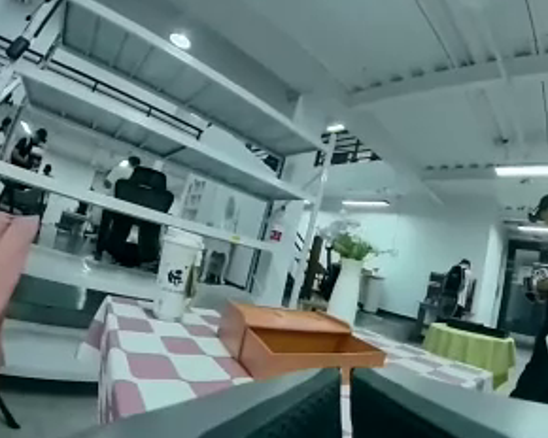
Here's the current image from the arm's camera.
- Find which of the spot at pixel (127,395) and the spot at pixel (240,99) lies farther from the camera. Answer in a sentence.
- Between the spot at pixel (127,395) and the spot at pixel (240,99), the greater distance from the camera belongs to the spot at pixel (240,99).
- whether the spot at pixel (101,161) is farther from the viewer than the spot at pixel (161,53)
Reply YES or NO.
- YES
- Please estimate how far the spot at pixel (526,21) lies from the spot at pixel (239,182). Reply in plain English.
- Straight-line distance, the spot at pixel (526,21) to the spot at pixel (239,182): 2.43m.
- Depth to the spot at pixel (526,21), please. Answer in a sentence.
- In camera coordinates, the spot at pixel (526,21) has a depth of 1.27m.
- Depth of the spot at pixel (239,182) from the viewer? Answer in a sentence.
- The spot at pixel (239,182) has a depth from the camera of 2.19m.
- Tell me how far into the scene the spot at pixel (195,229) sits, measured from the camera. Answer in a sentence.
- The distance between the lens and the spot at pixel (195,229) is 1.59m.
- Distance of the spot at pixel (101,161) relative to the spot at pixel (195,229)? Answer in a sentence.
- The real-world distance between the spot at pixel (195,229) and the spot at pixel (101,161) is approximately 5.77m.
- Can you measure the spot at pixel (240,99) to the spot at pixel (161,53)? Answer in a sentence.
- The spot at pixel (240,99) and the spot at pixel (161,53) sit about 0.53m from each other.
